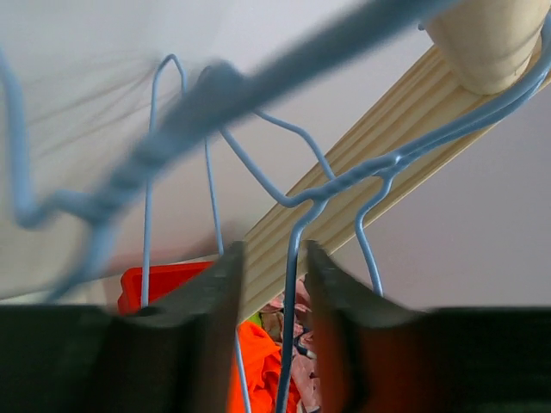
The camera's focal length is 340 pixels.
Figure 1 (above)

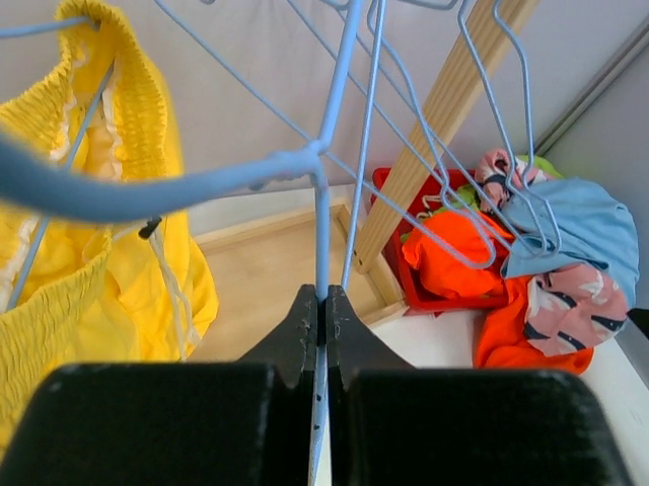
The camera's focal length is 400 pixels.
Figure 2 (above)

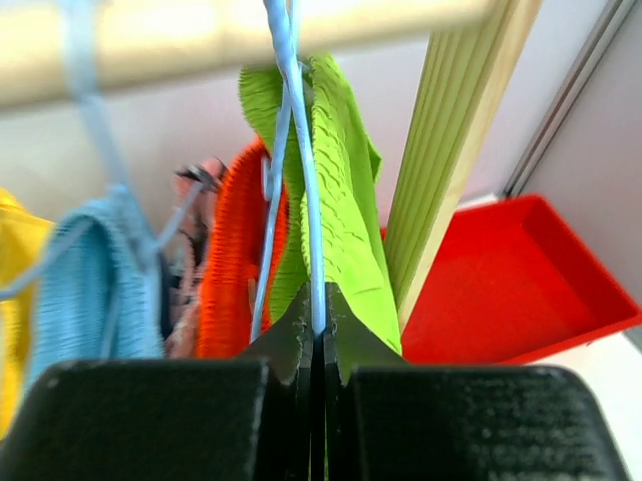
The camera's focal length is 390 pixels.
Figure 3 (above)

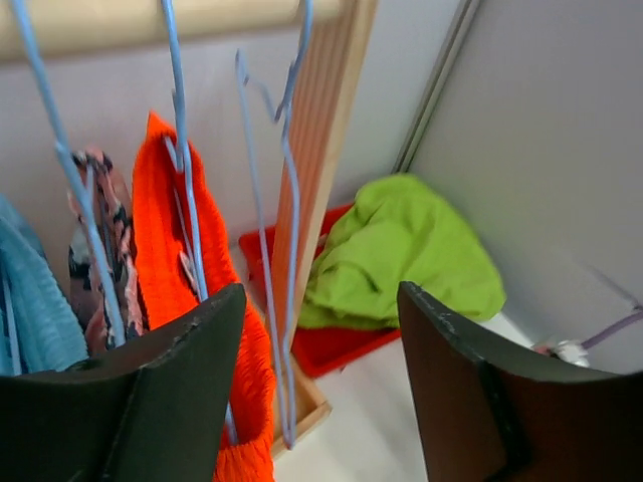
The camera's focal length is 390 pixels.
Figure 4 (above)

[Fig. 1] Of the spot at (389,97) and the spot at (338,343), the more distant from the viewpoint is the spot at (389,97).
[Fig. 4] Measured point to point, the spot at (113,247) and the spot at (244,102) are thirty-four centimetres apart.
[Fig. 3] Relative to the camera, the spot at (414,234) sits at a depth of twenty-nine centimetres.
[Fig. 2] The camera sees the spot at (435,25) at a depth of fifty-seven centimetres.
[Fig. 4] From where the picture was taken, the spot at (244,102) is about fifty-seven centimetres away.
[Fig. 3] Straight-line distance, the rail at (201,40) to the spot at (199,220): nineteen centimetres.
